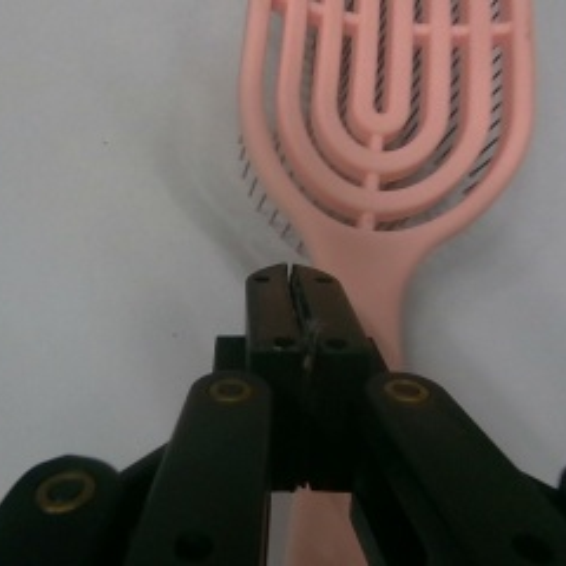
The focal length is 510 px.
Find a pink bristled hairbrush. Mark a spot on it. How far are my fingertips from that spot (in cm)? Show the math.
Where the fingertips would meet: at (277, 312), depth ≈ 11.2 cm
Pink bristled hairbrush: at (385, 93), depth ≈ 13.2 cm
Ahead = object depth - fingertip depth = 13.2 - 11.2 = 2.0 cm
Right of the fingertips ≈ 2.9 cm
Down from the fingertips ≈ -5.5 cm
Distance = √(ahead² + right² + down²) = √(2.0² + 2.9² + (-5.5)²) = 6.5 cm
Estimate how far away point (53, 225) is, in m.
0.15
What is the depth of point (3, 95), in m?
0.16
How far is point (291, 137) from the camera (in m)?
0.12
